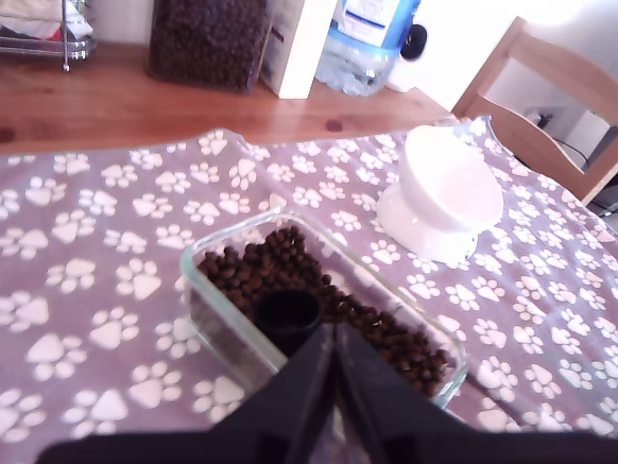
true distance point column 327, row 182 to point column 15, row 32 (meters):
0.373
true distance point column 385, row 165 to point column 44, row 90 (meters):
0.404
true distance point column 30, row 106 to point column 4, row 10 (meters):
0.110
nearer item, point column 4, row 10 vs point column 385, row 165:
point column 4, row 10
measured depth of point column 44, row 90 (meters):
0.524
depth reading for point column 327, row 182 (meters):
0.556
point column 393, row 118 z distance from camera (meters):
0.767
